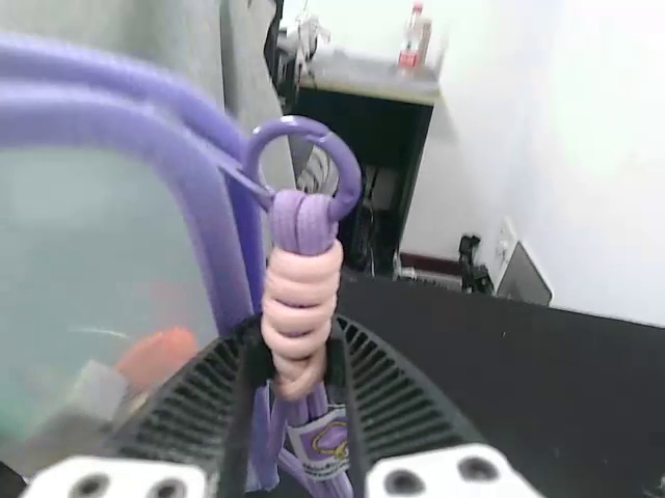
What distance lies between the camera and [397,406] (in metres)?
0.09

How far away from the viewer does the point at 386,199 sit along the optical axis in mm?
1698

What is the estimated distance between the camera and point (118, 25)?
41.0 centimetres

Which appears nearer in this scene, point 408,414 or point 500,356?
point 408,414

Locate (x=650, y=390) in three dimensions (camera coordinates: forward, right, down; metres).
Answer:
(0.298, 0.206, 0.092)

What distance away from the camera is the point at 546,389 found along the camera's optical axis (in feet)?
0.95

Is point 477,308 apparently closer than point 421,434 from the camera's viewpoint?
No

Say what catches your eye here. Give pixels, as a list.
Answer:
- purple ring (308, 167)

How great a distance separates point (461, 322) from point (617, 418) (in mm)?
106

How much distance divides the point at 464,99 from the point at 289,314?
1.56 meters

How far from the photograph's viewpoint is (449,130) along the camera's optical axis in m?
1.57

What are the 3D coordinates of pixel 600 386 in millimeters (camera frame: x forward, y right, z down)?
(297, 172, 88)

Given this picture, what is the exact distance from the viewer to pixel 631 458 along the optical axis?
10.02 inches

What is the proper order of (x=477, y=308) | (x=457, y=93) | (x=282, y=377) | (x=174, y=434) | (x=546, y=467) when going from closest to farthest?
(x=174, y=434) → (x=282, y=377) → (x=546, y=467) → (x=477, y=308) → (x=457, y=93)

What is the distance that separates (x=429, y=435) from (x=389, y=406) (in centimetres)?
1.0

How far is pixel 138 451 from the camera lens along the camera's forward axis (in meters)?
0.08

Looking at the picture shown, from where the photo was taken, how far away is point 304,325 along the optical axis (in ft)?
0.37

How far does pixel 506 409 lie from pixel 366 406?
21.5 cm
